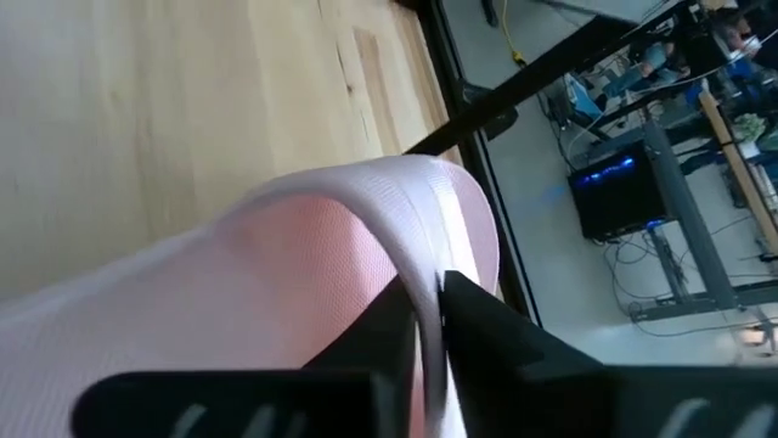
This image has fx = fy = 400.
Operator: To point the jaws dead-on at the pink slide at (244, 292), how much should they move horizontally and vertically in the tool frame in metres?
Robot: left by 0.075 m / down by 0.032 m
Operator: Quick one: depth of the pink slide at (244, 292) in metres?
Robot: 0.167 m
